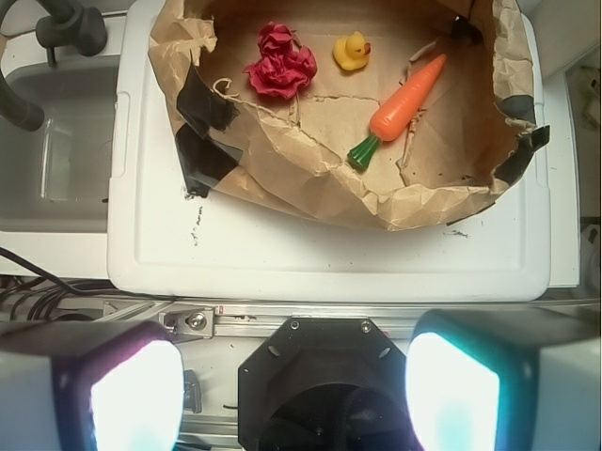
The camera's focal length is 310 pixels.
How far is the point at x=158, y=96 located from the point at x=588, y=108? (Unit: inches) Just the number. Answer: 16.9
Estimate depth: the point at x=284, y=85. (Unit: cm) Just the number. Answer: 26.7
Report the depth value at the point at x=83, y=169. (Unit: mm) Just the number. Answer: 295
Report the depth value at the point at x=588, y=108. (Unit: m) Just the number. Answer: 0.278
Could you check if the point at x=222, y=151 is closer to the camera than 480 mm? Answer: yep
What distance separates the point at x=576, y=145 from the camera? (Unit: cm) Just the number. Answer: 27.8
